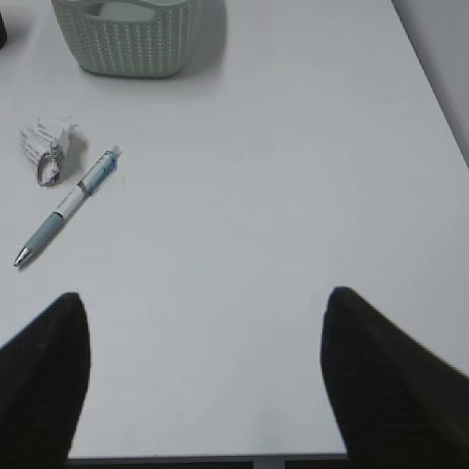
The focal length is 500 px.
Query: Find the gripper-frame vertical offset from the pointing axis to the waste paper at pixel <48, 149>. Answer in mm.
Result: Down: 45 mm
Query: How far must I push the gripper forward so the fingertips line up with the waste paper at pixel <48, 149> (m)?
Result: 0.323 m
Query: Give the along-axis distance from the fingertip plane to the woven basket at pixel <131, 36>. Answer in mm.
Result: 423 mm
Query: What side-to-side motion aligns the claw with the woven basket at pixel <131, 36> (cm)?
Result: Left: 6.8 cm
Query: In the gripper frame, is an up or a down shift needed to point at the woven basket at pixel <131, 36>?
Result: Up
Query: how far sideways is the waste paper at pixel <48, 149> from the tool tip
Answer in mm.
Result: Left: 132 mm
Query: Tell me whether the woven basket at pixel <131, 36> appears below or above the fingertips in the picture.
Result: Above
